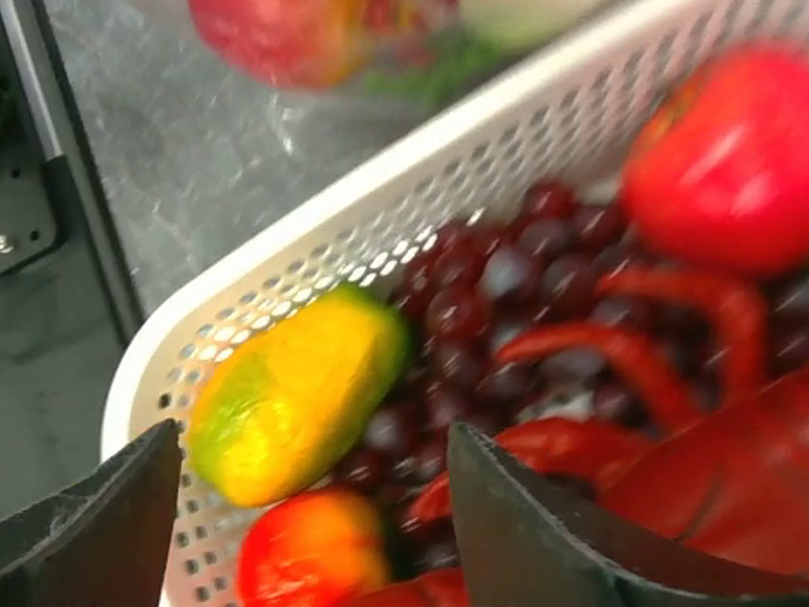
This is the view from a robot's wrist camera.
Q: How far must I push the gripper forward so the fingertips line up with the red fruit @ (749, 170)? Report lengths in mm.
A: 96 millimetres
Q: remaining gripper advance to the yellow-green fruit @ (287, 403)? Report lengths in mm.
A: 73 millimetres
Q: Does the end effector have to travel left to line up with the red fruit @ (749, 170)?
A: no
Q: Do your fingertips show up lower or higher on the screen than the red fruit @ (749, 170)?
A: lower
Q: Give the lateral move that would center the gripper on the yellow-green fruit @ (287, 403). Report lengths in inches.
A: left by 0.4 inches
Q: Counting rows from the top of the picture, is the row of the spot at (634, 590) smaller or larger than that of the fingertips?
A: larger
